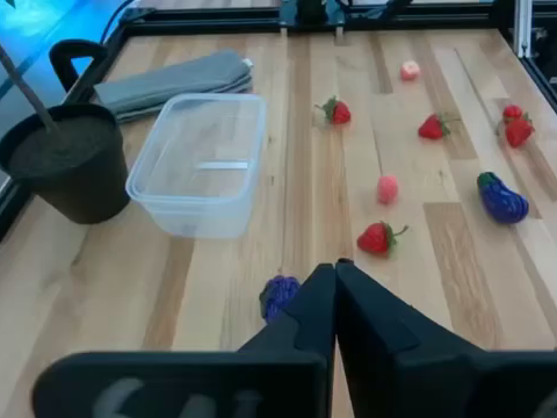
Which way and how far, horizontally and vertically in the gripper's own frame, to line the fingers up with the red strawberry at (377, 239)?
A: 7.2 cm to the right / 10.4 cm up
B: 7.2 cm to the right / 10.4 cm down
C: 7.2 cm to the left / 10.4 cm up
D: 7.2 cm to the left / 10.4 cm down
B
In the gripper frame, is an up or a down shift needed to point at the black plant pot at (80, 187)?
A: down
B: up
A
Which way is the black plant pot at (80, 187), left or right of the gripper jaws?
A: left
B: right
A
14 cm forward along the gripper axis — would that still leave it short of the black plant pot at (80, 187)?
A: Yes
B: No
A
